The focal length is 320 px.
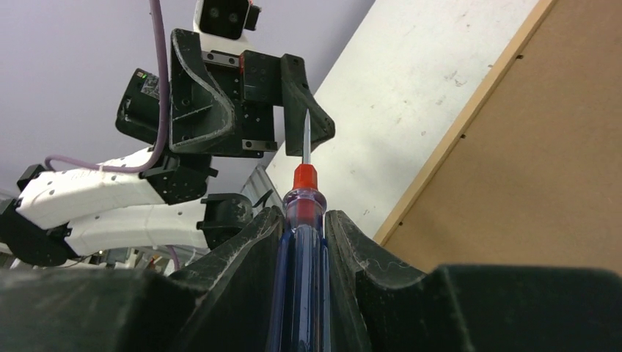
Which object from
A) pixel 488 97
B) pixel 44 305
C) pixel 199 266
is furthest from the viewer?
pixel 488 97

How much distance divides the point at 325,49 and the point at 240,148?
1.753 ft

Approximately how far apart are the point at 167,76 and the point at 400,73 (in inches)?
14.66

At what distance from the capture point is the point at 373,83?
56.4 centimetres

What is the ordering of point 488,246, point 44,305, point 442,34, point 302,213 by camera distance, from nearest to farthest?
point 44,305 → point 302,213 → point 488,246 → point 442,34

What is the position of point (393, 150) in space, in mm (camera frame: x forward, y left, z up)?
(452, -121, 35)

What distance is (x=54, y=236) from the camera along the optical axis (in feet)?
1.423

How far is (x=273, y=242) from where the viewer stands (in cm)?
11.1

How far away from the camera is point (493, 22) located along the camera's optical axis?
0.403 meters

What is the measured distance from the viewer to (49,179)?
42.0 cm

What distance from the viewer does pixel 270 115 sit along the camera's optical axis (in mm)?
320

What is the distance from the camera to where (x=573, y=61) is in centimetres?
29.9

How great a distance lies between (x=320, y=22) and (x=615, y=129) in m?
0.589

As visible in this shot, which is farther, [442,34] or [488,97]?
[442,34]

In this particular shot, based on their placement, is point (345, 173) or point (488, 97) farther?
point (345, 173)

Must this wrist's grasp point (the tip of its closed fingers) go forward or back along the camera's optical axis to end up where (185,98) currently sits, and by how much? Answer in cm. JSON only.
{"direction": "forward", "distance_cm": 10.7}

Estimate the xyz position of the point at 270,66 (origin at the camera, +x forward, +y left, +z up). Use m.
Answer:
(0.316, 0.038, 0.109)

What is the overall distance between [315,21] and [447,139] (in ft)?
1.542

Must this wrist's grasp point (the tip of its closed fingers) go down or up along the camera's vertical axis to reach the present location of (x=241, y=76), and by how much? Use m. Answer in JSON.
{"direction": "up", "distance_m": 0.113}

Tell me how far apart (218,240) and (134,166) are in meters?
0.160

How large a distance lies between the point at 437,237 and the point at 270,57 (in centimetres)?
25.3

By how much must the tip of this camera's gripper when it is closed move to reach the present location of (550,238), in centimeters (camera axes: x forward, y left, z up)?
(10.5, -19.8, -3.3)

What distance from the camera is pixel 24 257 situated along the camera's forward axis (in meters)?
0.438

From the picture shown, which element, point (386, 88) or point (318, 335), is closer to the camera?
point (318, 335)

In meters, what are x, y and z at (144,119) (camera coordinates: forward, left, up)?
(0.327, 0.170, 0.058)

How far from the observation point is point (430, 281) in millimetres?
36

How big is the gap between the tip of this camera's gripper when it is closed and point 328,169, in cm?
41.6
